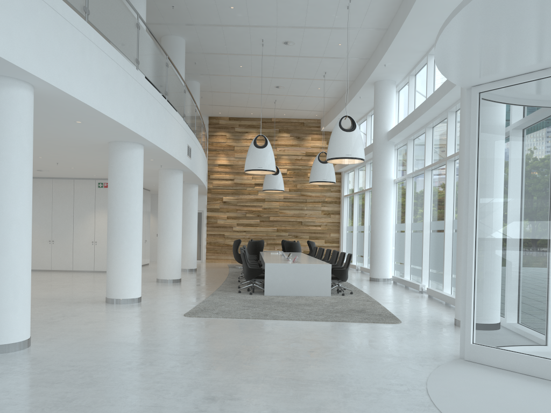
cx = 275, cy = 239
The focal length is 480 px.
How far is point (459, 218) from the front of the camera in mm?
7551

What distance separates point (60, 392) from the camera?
13.5 ft

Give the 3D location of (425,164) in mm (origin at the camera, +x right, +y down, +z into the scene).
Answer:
(3843, -1917, 12237)

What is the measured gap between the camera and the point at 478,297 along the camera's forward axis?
5376mm

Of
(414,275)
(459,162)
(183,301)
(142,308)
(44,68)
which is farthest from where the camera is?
(414,275)

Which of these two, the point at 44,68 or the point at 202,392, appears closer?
the point at 202,392

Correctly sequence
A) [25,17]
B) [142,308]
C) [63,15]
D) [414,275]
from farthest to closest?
[414,275] → [142,308] → [63,15] → [25,17]

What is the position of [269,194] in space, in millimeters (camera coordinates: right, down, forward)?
(-285, -2077, 21947)

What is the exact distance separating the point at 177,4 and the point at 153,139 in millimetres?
4041

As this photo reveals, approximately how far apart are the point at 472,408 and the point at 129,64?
7091mm

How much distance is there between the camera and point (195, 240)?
1689 centimetres

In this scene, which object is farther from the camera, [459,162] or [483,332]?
[459,162]

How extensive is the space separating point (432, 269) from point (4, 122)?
9858 millimetres

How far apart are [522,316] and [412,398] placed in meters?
1.72

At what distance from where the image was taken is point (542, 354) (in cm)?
484

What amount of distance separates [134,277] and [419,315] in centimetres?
538

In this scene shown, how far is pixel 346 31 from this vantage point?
12.4m

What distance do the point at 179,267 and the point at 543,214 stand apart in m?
9.95

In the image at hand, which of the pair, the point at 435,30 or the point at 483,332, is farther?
the point at 435,30

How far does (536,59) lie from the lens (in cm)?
455

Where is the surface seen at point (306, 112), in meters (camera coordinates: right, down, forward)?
(1.34, -5.53, 20.69)

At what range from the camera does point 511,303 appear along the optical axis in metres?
5.08

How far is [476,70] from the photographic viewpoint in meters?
4.88
